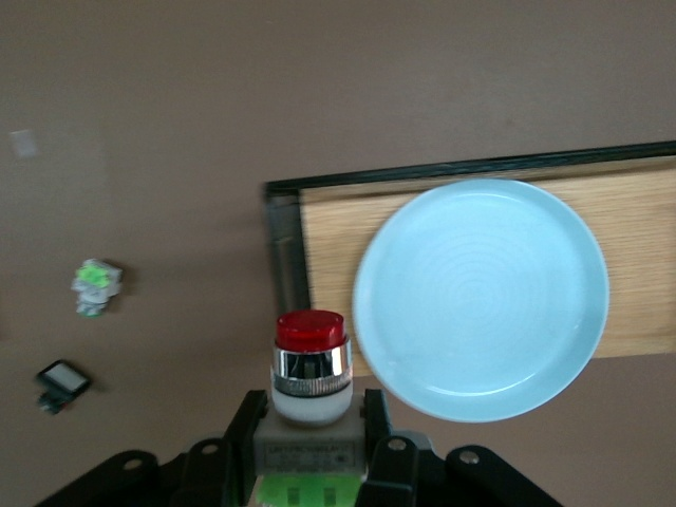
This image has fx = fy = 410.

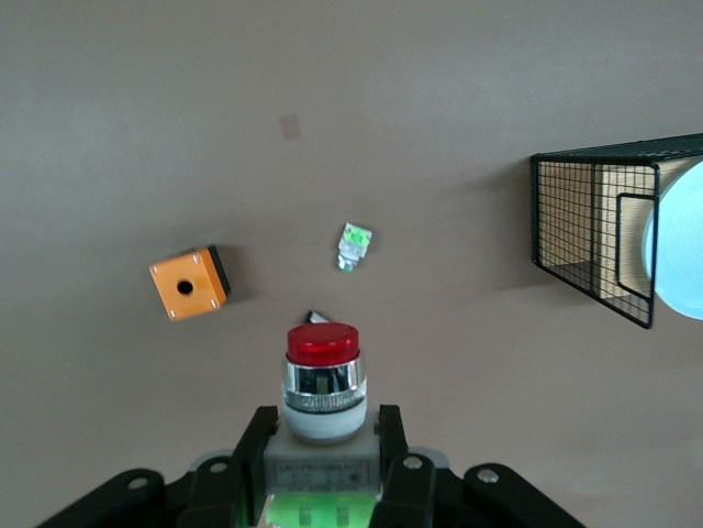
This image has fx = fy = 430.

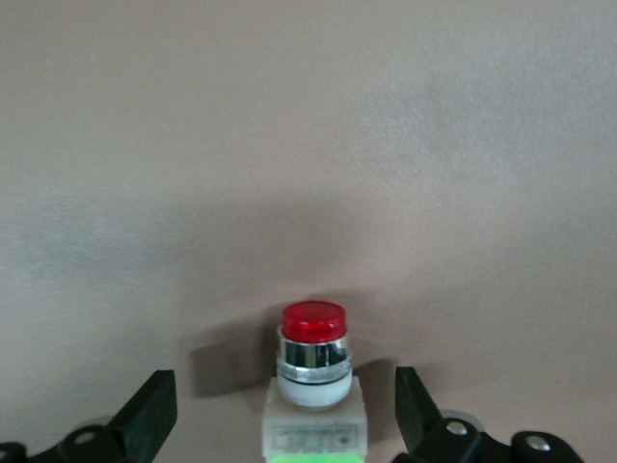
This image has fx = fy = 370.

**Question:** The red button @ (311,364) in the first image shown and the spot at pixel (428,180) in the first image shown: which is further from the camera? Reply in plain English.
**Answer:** The spot at pixel (428,180) in the first image shown lies farther out.

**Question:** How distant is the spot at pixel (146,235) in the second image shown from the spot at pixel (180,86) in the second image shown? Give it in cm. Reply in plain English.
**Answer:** Looks like 21 centimeters.

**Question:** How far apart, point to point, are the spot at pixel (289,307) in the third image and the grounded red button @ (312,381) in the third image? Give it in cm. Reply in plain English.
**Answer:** Around 3 centimeters.

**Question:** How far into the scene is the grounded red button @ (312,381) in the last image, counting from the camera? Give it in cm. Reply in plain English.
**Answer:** Roughly 13 centimeters from the viewpoint.

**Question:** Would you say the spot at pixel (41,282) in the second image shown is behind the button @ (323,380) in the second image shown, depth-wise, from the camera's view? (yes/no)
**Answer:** Yes

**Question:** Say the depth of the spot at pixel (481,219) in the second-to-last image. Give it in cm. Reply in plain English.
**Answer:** About 61 centimeters from the camera.

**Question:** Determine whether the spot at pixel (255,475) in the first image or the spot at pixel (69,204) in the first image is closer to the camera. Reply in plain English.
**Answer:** The spot at pixel (255,475) in the first image is closest.

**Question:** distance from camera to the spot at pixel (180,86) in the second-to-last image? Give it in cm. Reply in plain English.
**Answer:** Close to 55 centimeters.

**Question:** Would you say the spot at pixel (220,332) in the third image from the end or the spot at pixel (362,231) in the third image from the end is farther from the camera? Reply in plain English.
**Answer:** I think the spot at pixel (220,332) in the third image from the end.

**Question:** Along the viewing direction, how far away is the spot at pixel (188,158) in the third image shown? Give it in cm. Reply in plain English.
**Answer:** Roughly 14 centimeters.

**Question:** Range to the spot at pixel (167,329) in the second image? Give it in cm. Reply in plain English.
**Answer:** About 64 centimeters from the camera.

